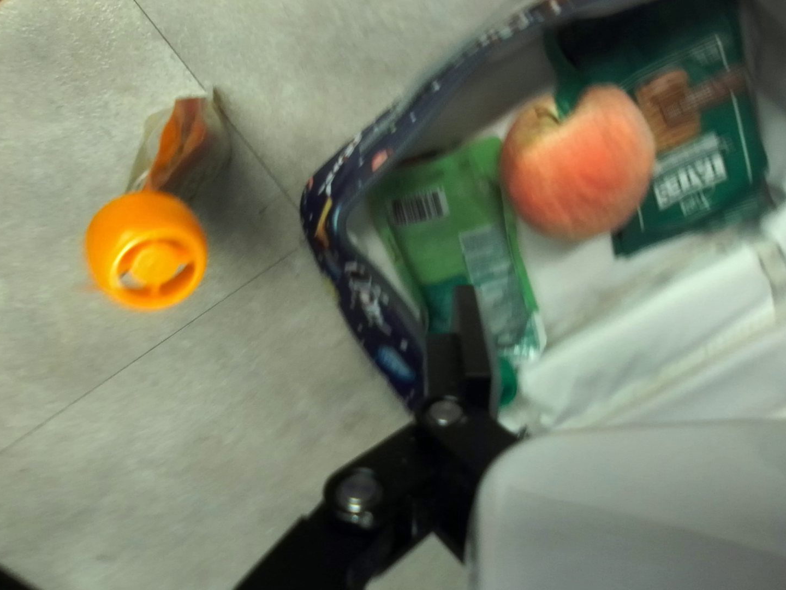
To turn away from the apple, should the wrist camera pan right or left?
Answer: Left.
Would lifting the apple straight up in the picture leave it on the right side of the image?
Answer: Yes.
